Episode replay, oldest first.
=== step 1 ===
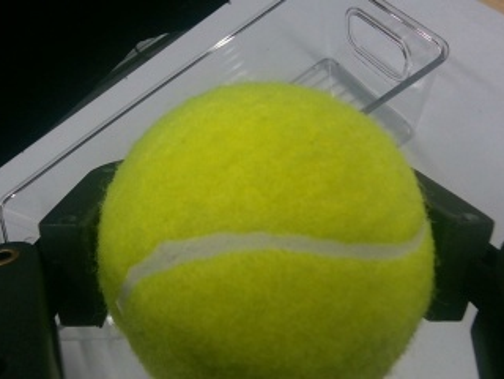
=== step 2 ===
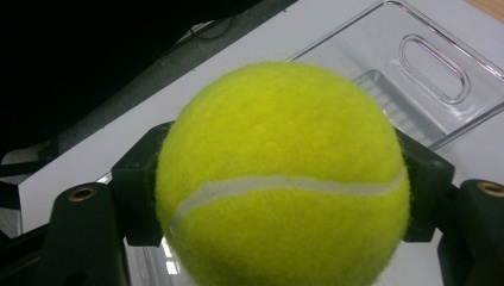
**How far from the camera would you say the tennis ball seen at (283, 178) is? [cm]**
5.6

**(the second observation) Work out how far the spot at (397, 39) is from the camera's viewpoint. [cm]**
19.9

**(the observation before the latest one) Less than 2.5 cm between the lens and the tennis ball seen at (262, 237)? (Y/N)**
N

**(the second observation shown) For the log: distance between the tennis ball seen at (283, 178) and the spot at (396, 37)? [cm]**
19.8

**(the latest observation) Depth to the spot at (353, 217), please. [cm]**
5.8

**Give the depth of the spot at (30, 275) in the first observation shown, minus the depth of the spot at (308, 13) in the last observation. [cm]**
-22.8

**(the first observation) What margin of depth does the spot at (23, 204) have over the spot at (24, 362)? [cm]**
16.7

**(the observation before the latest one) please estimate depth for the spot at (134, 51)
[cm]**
130.7

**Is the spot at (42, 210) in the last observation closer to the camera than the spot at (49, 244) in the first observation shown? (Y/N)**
N

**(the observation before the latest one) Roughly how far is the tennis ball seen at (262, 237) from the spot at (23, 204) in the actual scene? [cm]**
22.0

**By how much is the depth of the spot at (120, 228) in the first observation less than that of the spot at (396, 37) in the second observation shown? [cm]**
13.5

